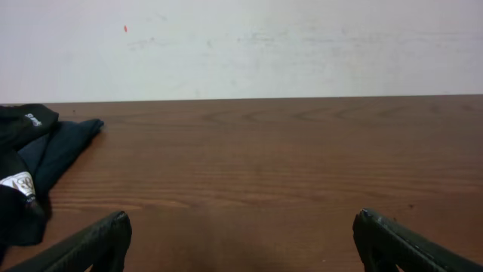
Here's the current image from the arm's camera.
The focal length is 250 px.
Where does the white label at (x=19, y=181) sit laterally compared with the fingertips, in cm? For the white label at (x=19, y=181): 27.5 centimetres left.
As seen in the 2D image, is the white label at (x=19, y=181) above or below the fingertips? In the 2D image, the white label at (x=19, y=181) is above the fingertips.
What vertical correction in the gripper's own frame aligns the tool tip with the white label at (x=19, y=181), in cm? Move 10.9 centimetres down.
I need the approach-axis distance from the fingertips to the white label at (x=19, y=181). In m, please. 0.171 metres in the pointing direction.
